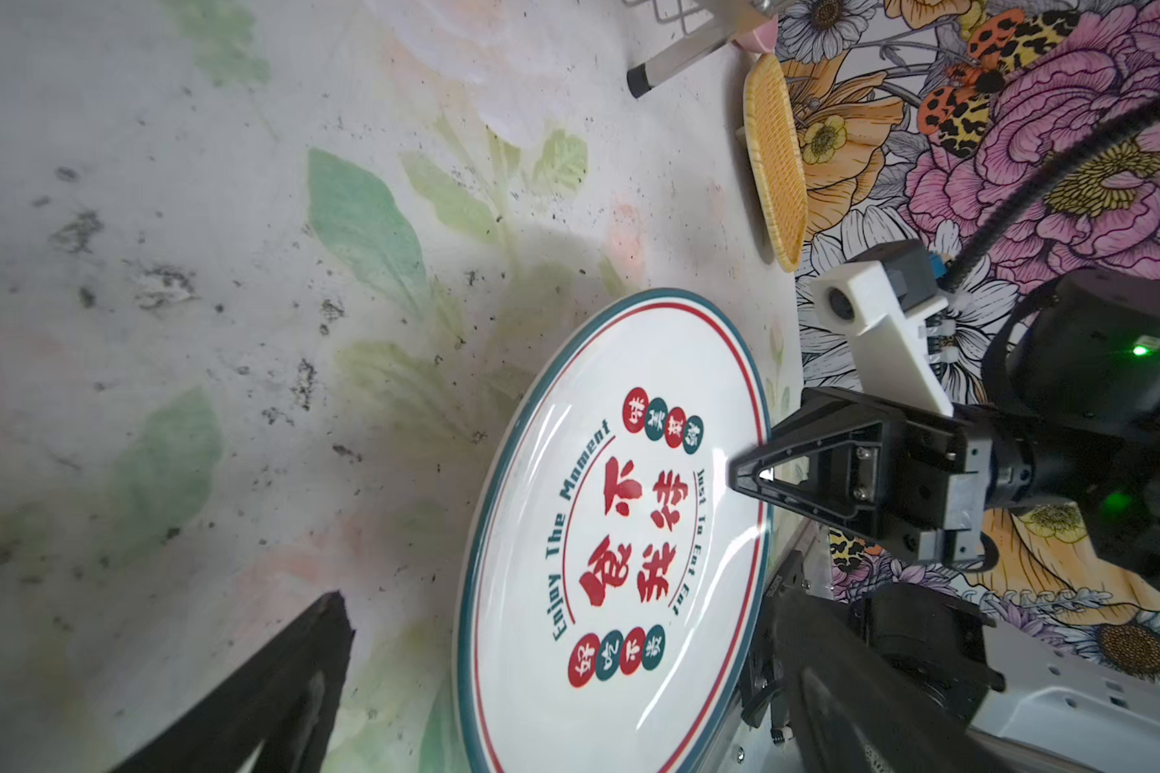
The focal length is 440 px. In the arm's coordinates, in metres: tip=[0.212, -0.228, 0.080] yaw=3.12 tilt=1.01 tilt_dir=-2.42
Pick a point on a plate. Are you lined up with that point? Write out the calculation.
Plate: pixel (617, 558)
Where the gripper would land if lowered vertically: (470, 591)
Error right in the image ≈ 0.085 m
Error up in the image ≈ -0.010 m (measured in the arm's xy plane; from this camera angle, the point appears above the landing spot)
Image right, in the arm's axes = (cos(yaw), sin(yaw)) = (cos(3.12), sin(3.12)) = (-1.000, 0.022)
Image up, in the arm's axes = (-sin(yaw), cos(yaw)) = (-0.022, -1.000)
Move = error right · image right + error up · image up = 0.085 · (-1.000, 0.022) + (-0.010) · (-0.022, -1.000) = (-0.085, 0.012) m
New position = tip + move = (0.212, -0.228) + (-0.085, 0.012) = (0.127, -0.216) m
Distance to move = √((-0.085)² + 0.012²) = 0.086 m
Lined up (within 0.02 m)? 0.086 ≥ 0.02, so no
